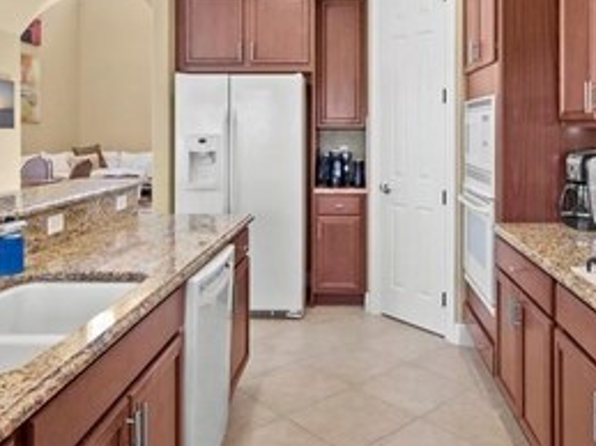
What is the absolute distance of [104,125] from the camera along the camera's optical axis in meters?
9.61

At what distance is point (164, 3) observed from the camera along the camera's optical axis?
14.1 ft

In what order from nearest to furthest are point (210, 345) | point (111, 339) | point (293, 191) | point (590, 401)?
point (111, 339) < point (590, 401) < point (210, 345) < point (293, 191)

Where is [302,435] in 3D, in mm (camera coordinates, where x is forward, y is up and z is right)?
(2732, -904, 37)

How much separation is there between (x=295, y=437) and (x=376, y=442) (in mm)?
347

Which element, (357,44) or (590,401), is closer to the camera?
(590,401)

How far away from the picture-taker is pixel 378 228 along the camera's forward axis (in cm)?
431

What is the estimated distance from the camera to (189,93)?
4.31 metres

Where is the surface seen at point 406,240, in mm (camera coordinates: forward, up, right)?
(4115, -101, 764)

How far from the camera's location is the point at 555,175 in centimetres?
273

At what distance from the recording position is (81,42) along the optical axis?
9.56 metres

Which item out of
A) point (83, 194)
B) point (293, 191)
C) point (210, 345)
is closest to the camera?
point (210, 345)

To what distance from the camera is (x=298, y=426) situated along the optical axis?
2815mm

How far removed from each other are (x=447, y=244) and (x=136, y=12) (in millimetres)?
7660

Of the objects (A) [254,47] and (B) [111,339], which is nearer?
(B) [111,339]

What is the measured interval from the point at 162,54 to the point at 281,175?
1.27 metres

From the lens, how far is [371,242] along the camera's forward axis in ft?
14.4

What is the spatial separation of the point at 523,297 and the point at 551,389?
1.34 ft

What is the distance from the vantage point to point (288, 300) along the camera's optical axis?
14.5 ft

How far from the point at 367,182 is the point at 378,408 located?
2.02 meters

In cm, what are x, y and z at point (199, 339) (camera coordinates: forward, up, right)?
(208, -37, -32)

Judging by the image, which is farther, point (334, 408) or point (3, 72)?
point (3, 72)

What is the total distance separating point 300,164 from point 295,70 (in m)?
0.76
